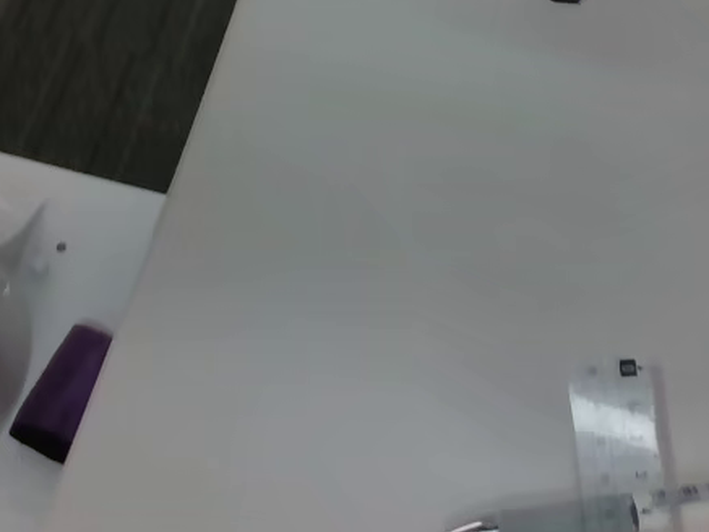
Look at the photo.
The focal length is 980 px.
3D distance between the surface at <309, 315> and the ruler at pixel <631, 485>: 0.11 m
the ruler at pixel <631, 485> depth (from camera): 0.28 m
line length the surface at <275, 223> to the surface at <258, 313>: 0.03 m
the surface at <258, 313> range from camera: 0.31 m
the surface at <218, 514> depth (from camera): 0.29 m
lens-to-surface at <309, 315> distance: 0.31 m
the surface at <567, 206> depth from viewpoint: 0.32 m
